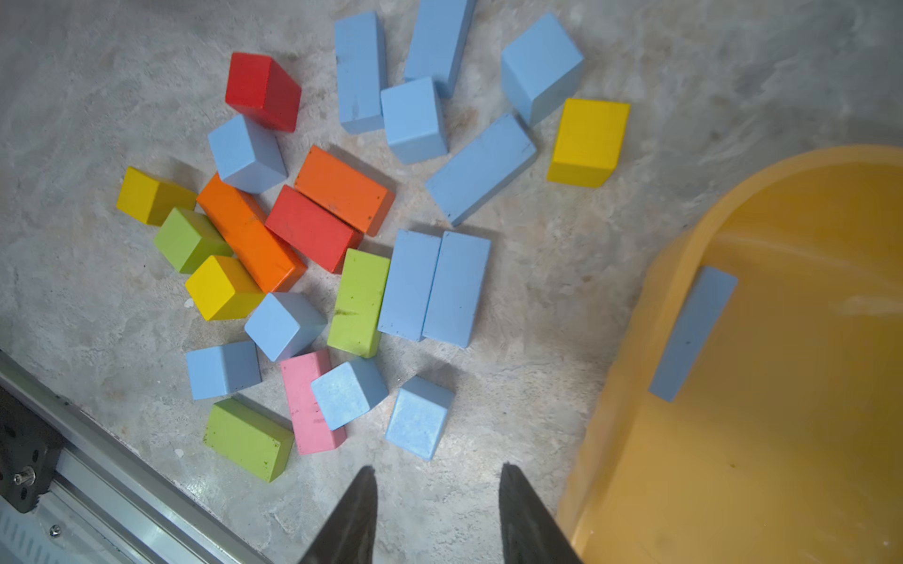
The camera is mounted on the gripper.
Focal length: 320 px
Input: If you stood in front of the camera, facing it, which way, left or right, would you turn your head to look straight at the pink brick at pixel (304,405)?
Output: Right.
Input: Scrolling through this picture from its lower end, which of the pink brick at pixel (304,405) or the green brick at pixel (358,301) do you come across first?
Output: The pink brick.
